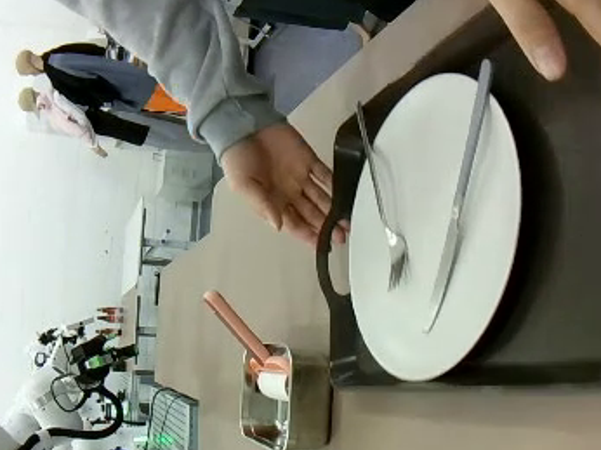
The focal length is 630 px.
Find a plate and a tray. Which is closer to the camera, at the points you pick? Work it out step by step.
Plate: pixel (421, 139), depth ≈ 53.6 cm
Tray: pixel (565, 327), depth ≈ 38.6 cm
Comparison: 38.6 < 53.6
Closer to the camera: tray
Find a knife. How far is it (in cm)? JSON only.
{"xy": [487, 66], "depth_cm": 43.1}
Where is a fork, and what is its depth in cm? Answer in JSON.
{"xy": [398, 249], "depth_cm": 55.2}
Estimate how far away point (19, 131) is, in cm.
515.2
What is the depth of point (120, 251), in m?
5.577
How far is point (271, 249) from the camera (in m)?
0.956
